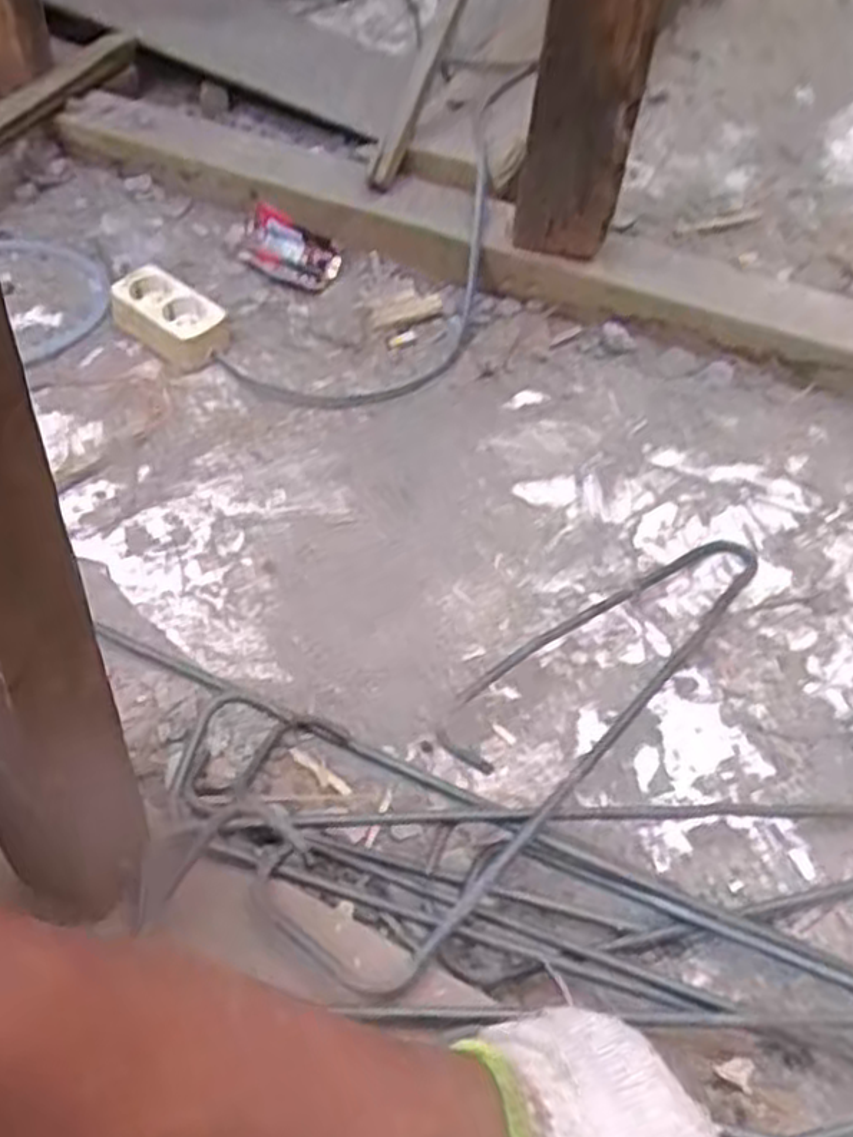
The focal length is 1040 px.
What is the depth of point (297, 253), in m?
1.000
